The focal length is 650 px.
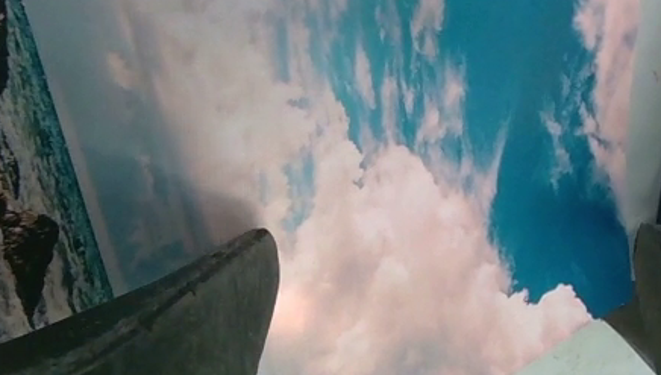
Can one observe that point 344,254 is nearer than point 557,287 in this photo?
Yes

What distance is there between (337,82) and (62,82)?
0.058m

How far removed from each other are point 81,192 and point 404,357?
0.374 ft

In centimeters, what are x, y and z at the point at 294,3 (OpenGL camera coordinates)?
(-0.7, 3.9, -14.2)

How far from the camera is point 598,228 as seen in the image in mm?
245

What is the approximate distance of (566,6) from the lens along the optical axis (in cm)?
19.6

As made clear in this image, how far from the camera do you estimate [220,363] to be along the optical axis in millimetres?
129

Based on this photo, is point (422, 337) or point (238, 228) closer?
point (238, 228)

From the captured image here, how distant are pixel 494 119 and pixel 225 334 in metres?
0.105

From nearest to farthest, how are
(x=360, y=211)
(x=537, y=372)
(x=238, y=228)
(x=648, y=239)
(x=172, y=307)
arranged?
(x=172, y=307) → (x=648, y=239) → (x=238, y=228) → (x=360, y=211) → (x=537, y=372)

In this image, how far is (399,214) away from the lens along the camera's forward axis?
183mm

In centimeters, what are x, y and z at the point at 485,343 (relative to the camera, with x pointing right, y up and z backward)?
(5.6, -5.6, -22.9)

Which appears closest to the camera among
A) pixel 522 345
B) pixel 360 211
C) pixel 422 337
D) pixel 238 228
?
pixel 238 228

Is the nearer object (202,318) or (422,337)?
(202,318)

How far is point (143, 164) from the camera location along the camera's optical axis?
0.446ft

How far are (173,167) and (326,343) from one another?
7.1cm

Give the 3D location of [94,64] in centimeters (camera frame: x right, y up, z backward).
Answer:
(-4.1, 2.2, -12.4)

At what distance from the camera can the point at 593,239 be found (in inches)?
9.72

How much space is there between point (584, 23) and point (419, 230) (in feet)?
0.293

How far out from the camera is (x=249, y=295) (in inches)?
5.65

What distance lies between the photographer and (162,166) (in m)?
0.138

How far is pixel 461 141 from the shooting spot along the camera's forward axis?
18.8cm

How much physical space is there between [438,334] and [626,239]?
0.109 m
